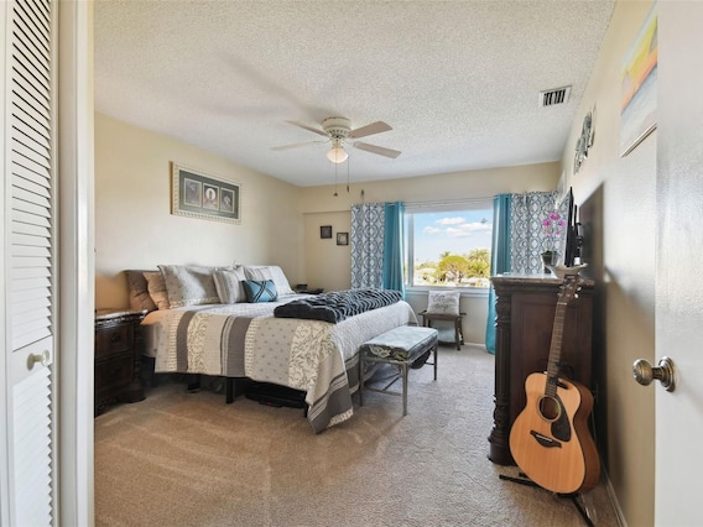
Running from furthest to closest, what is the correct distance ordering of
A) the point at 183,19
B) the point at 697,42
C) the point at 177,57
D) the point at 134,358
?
the point at 134,358 → the point at 177,57 → the point at 183,19 → the point at 697,42

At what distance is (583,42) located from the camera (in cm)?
199

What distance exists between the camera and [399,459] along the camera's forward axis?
2.02 m

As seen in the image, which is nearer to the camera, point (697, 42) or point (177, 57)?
point (697, 42)

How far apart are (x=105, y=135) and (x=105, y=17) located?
1.52 metres

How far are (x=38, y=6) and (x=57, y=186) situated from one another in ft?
1.67

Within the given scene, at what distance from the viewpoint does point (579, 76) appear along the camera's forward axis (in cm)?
234

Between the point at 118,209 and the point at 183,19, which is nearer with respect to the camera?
the point at 183,19

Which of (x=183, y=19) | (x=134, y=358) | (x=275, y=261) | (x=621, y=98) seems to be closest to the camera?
(x=621, y=98)

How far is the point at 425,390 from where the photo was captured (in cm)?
309

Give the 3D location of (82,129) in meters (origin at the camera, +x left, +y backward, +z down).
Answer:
(0.88, -1.14, -0.44)

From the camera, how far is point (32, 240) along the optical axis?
39.0 inches

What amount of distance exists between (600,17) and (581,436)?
2118mm

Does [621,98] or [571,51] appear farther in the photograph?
[571,51]

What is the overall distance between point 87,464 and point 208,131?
3024 mm

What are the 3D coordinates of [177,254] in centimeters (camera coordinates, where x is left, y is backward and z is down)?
(188, -376, -10)

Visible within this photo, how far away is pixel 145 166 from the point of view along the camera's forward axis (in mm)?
3425

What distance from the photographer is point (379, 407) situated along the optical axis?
8.96ft

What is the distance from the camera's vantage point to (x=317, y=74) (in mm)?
2351

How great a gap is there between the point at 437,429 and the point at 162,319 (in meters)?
2.42

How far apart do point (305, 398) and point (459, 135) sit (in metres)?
2.86

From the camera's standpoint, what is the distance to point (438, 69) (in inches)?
89.8

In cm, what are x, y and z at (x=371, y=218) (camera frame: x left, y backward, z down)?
(-32, -532, -70)
